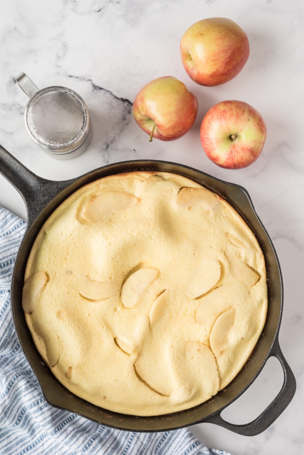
Q: For a two-finger grasp, how wide is the mesh sieve?
A: approximately 7.0 centimetres
Q: Along whichever side is longest, how long is the mesh sieve?
A: approximately 11.0 centimetres
Q: Would you say the apple at x=233, y=135 is wider than 6 centimetres?
A: yep
Q: Any idea how wide the golden brown pancake surface is?
A: approximately 26.3 centimetres
